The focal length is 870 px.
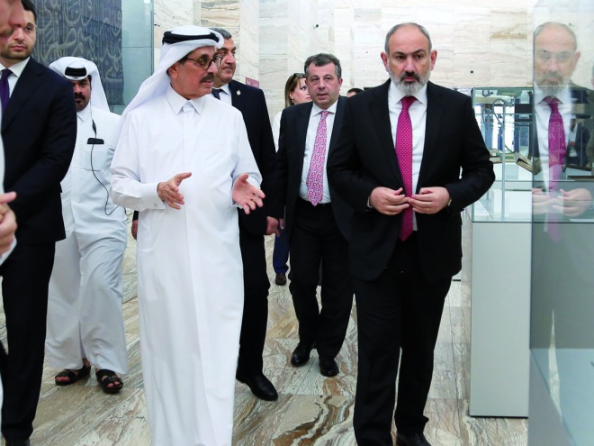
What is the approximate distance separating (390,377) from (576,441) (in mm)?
1688

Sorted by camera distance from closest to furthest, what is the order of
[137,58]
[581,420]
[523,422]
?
[581,420] → [523,422] → [137,58]

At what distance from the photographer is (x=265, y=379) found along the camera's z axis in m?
4.80

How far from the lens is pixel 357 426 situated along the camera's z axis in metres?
3.48

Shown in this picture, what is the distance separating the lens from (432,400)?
15.6 feet

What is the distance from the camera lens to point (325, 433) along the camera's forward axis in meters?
4.15

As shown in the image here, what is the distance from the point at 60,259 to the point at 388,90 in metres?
2.35

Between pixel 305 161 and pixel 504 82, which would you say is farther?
pixel 504 82

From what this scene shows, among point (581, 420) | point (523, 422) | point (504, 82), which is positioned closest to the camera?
point (581, 420)

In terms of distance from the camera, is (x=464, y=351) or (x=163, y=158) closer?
(x=163, y=158)

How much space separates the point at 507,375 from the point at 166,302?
72.5 inches

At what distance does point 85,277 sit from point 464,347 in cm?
250

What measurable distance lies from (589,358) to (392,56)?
80.0 inches

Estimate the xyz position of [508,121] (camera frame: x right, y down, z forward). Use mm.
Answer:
(3372, -1626, 14038)

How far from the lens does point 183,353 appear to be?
350cm

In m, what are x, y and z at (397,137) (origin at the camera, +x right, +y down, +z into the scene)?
(0.40, -0.35, 3.54)

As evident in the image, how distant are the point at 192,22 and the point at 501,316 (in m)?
5.73

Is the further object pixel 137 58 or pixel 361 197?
pixel 137 58

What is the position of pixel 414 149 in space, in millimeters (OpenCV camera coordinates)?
(472, -297, 3527)

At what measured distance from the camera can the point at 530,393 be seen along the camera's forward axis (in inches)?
94.3

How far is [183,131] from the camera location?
360cm

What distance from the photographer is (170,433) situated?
11.6ft

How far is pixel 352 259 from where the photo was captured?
3.50m
